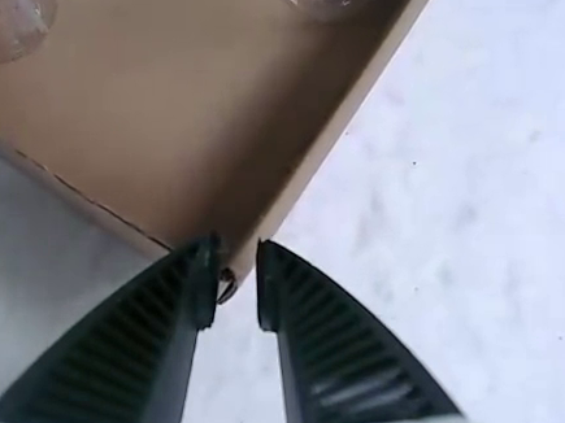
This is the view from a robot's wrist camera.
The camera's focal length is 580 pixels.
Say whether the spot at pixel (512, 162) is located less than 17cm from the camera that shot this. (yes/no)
No.
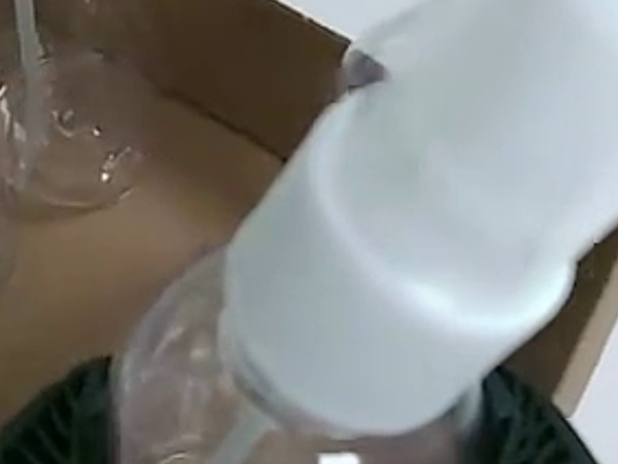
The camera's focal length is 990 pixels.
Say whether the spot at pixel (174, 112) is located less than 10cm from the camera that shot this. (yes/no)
No.
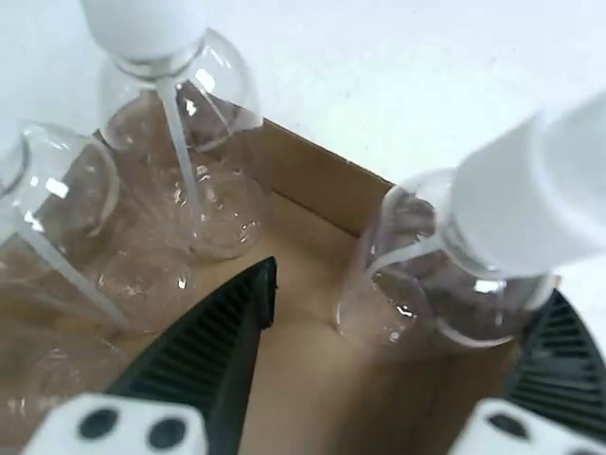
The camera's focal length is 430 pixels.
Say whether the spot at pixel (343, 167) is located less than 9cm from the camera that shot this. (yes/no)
No.
